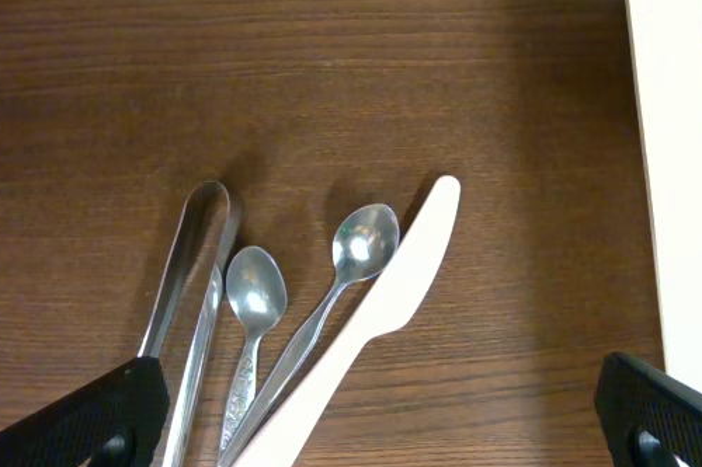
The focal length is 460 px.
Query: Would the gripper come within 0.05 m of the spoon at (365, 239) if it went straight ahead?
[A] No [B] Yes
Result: [B] Yes
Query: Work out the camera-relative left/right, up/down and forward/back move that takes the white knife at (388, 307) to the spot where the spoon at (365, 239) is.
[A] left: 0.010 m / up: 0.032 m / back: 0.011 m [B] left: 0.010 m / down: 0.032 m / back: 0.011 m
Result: [A] left: 0.010 m / up: 0.032 m / back: 0.011 m
